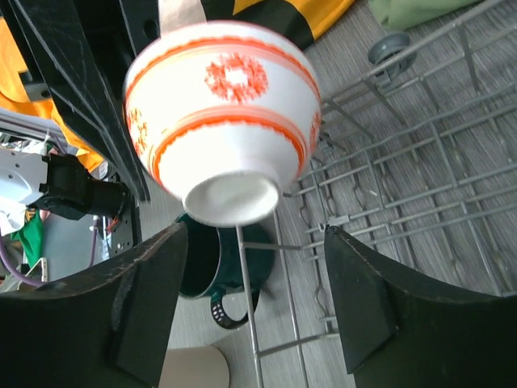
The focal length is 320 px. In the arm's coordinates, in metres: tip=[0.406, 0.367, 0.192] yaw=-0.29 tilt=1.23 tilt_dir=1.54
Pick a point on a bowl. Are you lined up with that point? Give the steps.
Bowl: pixel (221, 94)
Spot straight below the gripper: (372, 255)
Error right in the image ≈ 0.010 m, after correcting for the viewing angle (in raw pixels, the point is left of the landing spot)
Error up in the image ≈ 0.052 m
Image right, in the arm's axes = (cos(yaw), sin(yaw)) = (cos(-0.29), sin(-0.29)) = (0.958, -0.286)
Image up, in the arm's axes = (-sin(yaw), cos(yaw)) = (0.286, 0.958)
Move = error right * image right + error up * image up = 0.010 * (0.958, -0.286) + 0.052 * (0.286, 0.958) = (0.024, 0.047) m
New position = tip + move = (0.406, 0.367) + (0.024, 0.047) = (0.430, 0.414) m
Distance to move = sqrt(0.024^2 + 0.047^2) = 0.053 m
Lined up (within 0.02 m)? 0.053 >= 0.02, so no
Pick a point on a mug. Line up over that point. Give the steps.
Mug: pixel (211, 258)
Spot straight below the gripper: (372, 255)
Error right in the image ≈ -0.186 m
Error up in the image ≈ 0.005 m
Image right, in the arm's axes = (cos(yaw), sin(yaw)) = (cos(-0.29), sin(-0.29)) = (0.958, -0.286)
Image up, in the arm's axes = (-sin(yaw), cos(yaw)) = (0.286, 0.958)
Move = error right * image right + error up * image up = -0.186 * (0.958, -0.286) + 0.005 * (0.286, 0.958) = (-0.177, 0.058) m
New position = tip + move = (0.406, 0.367) + (-0.177, 0.058) = (0.229, 0.425) m
Distance to move = sqrt((-0.177)^2 + 0.058^2) = 0.186 m
Lined up to begin with (within 0.02 m)? 0.186 >= 0.02, so no
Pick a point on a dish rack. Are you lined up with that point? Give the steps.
Dish rack: pixel (424, 187)
Spot straight below the gripper: (372, 255)
Error right in the image ≈ 0.050 m
Error up in the image ≈ 0.053 m
Image right, in the arm's axes = (cos(yaw), sin(yaw)) = (cos(-0.29), sin(-0.29)) = (0.958, -0.286)
Image up, in the arm's axes = (-sin(yaw), cos(yaw)) = (0.286, 0.958)
Move = error right * image right + error up * image up = 0.050 * (0.958, -0.286) + 0.053 * (0.286, 0.958) = (0.063, 0.036) m
New position = tip + move = (0.406, 0.367) + (0.063, 0.036) = (0.469, 0.403) m
Distance to move = sqrt(0.063^2 + 0.036^2) = 0.073 m
Lined up (within 0.02 m)? 0.073 >= 0.02, so no
